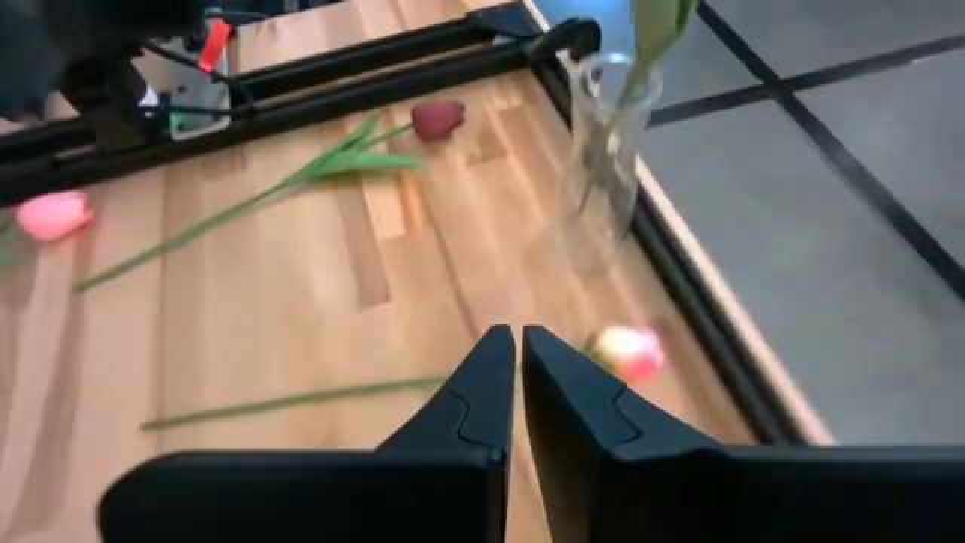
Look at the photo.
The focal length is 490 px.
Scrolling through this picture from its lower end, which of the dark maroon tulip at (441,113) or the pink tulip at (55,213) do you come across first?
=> The pink tulip.
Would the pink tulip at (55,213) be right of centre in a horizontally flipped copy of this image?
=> Yes.
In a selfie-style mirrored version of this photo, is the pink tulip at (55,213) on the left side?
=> No.
